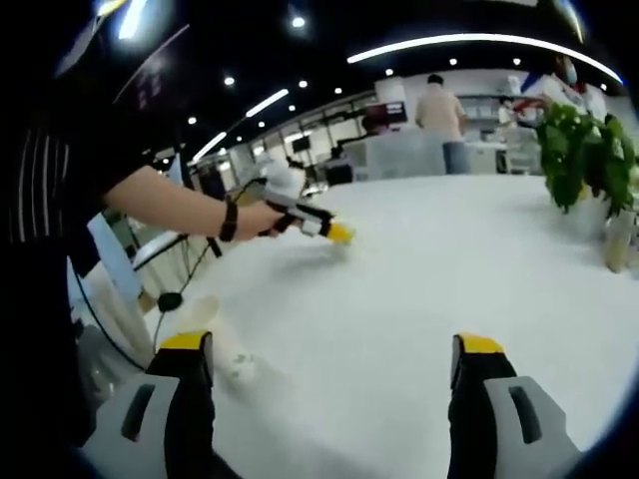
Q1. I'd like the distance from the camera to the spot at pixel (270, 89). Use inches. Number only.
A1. 140.3

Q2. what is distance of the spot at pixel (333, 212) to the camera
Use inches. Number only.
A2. 30.9

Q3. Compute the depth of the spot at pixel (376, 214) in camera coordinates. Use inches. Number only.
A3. 25.8

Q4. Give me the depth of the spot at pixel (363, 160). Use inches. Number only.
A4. 84.3

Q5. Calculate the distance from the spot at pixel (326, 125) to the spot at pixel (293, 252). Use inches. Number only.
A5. 223.7

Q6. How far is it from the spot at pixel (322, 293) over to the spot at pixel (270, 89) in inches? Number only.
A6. 191.1

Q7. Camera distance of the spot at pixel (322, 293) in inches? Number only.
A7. 14.3

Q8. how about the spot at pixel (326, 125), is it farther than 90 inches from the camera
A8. Yes

